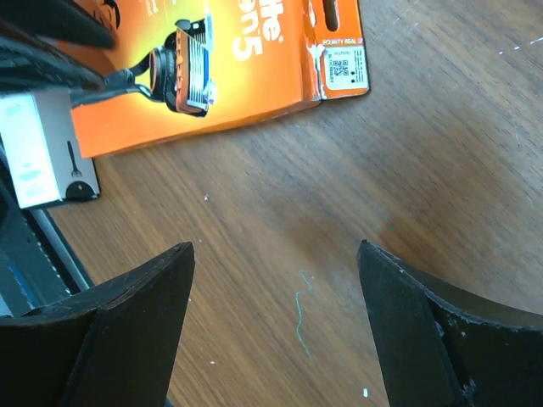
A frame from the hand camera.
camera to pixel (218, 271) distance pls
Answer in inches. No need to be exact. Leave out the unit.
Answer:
9
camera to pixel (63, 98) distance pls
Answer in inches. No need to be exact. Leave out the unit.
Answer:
10
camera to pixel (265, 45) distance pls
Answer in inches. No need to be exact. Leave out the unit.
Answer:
6
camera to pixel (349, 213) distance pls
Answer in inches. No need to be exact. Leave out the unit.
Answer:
7
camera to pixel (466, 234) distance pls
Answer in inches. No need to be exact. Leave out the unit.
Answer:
6
